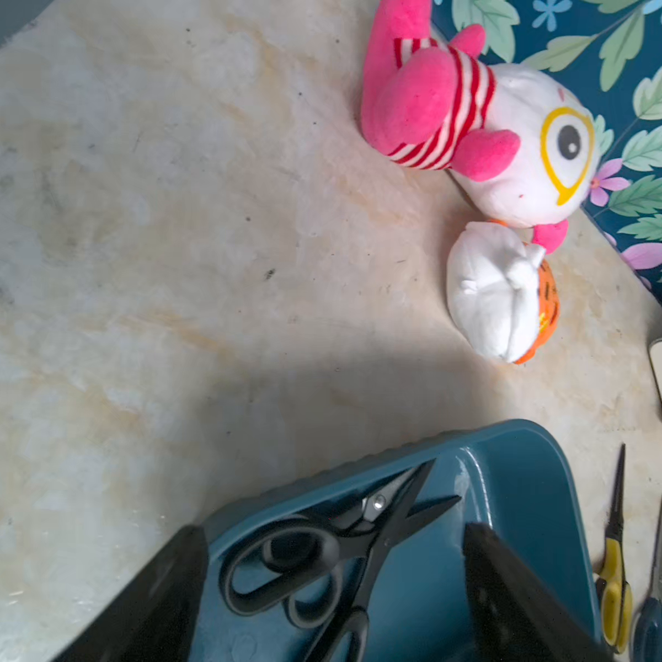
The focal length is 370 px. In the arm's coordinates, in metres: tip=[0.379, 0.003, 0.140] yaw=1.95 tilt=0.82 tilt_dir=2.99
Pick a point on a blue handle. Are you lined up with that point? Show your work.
Blue handle: pixel (654, 640)
Going straight down, the gripper lands at: (234, 476)
Gap right in the picture ≈ 0.396 m
Gap up in the picture ≈ -0.164 m
Picture right, in the arm's axes = (cos(yaw), sin(yaw)) = (cos(1.95), sin(1.95)) = (-0.370, 0.929)
Picture up, in the arm's axes = (-sin(yaw), cos(yaw)) = (-0.929, -0.370)
Move = gap right × picture right + gap up × picture up = 0.396 × (-0.370, 0.929) + (-0.164) × (-0.929, -0.370) = (0.006, 0.429) m
New position = tip + move = (0.379, 0.003) + (0.006, 0.429) = (0.385, 0.432) m
Length of the move = √(0.006² + 0.429²) = 0.429 m
Lined up (within 0.02 m)? 0.429 ≥ 0.02, so no
